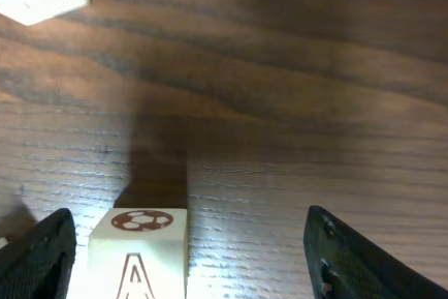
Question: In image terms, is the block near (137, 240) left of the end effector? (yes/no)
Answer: yes

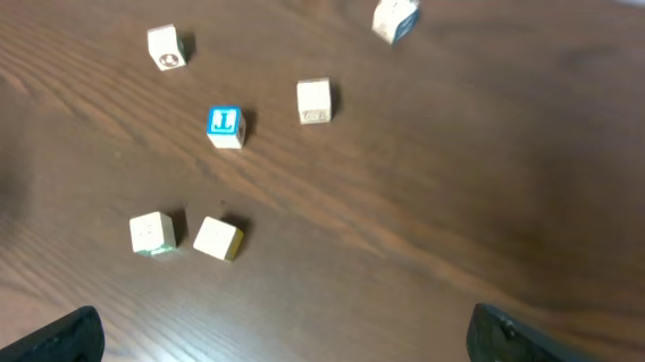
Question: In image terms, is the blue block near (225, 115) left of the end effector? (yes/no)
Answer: yes

